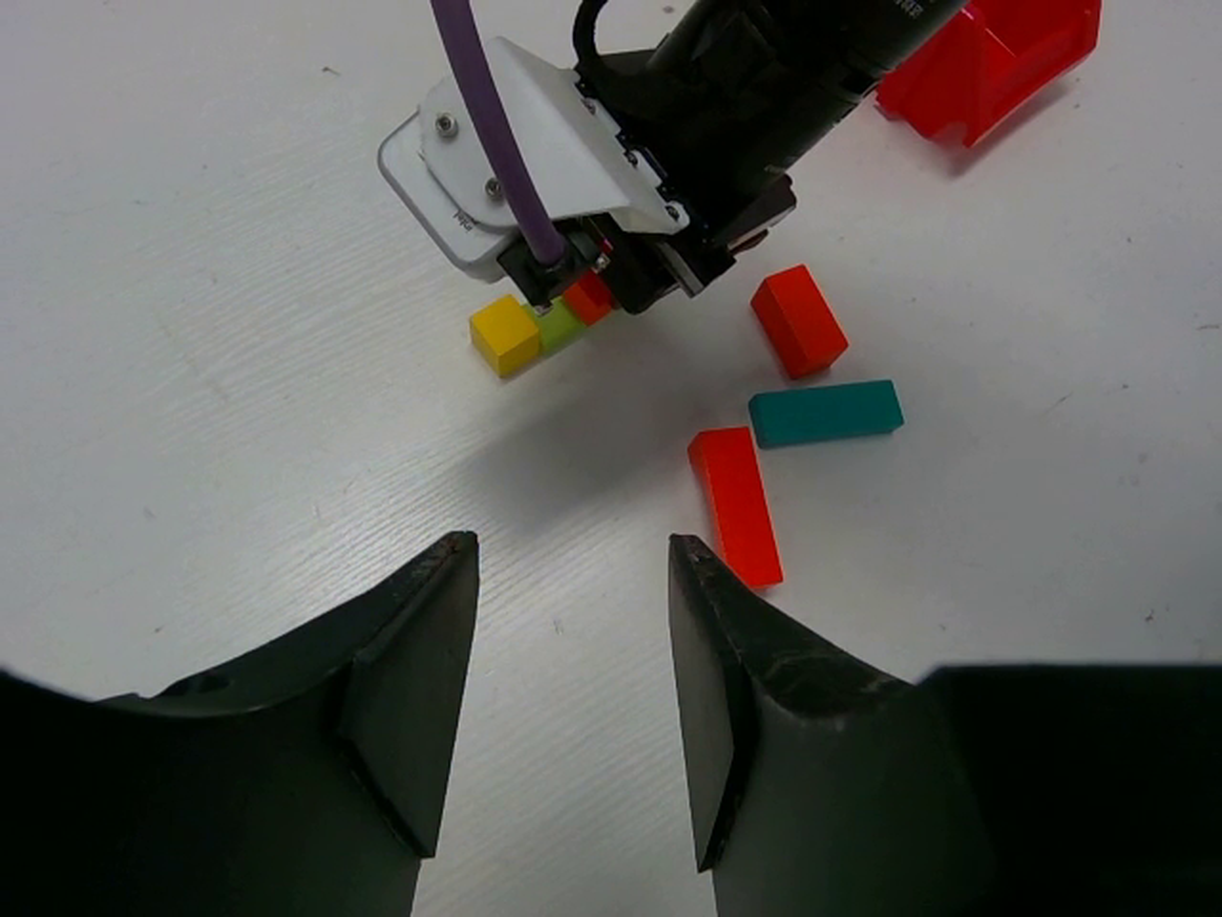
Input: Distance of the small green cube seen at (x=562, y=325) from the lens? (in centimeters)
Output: 37.1 centimeters from the camera.
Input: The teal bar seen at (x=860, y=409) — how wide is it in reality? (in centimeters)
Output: roughly 2.9 centimeters
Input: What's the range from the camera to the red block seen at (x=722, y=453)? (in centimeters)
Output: It's roughly 35.1 centimeters from the lens.
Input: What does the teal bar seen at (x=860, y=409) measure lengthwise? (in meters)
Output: Best guess, 0.078 meters.
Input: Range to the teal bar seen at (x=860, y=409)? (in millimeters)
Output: It's 379 millimeters away.
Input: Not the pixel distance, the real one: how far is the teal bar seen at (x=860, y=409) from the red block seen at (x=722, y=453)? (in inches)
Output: Looks like 3.3 inches.
